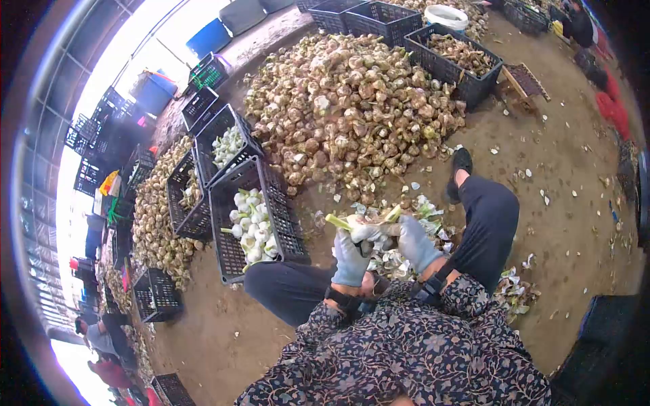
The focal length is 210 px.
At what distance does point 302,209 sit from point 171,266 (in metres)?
0.969

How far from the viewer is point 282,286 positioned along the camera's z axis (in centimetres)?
51.0

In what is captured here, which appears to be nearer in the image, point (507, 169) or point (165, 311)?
point (507, 169)

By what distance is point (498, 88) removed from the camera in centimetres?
74.1

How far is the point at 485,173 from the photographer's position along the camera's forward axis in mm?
704

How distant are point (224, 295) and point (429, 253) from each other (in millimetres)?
1048

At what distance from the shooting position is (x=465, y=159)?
2.207ft

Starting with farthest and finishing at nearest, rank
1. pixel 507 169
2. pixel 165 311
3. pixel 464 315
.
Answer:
1. pixel 165 311
2. pixel 507 169
3. pixel 464 315

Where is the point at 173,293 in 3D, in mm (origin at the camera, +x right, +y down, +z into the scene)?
(-1018, 590, 927)

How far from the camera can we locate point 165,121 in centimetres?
166.3

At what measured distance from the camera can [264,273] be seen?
1.680 ft

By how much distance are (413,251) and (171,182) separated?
4.364ft

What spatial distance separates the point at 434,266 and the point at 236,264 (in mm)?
741

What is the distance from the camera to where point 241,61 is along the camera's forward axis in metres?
1.409

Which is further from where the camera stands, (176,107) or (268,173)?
(176,107)

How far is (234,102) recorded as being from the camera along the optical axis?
1.293 meters

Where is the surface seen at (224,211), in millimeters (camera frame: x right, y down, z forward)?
(-495, 50, 849)

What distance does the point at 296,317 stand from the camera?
507 millimetres

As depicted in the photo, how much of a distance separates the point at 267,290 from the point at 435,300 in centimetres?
41.8

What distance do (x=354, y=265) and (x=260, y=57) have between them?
1.749 metres

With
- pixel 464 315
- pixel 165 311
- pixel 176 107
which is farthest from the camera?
pixel 176 107

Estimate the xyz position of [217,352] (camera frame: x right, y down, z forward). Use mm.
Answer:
(-664, 867, 801)
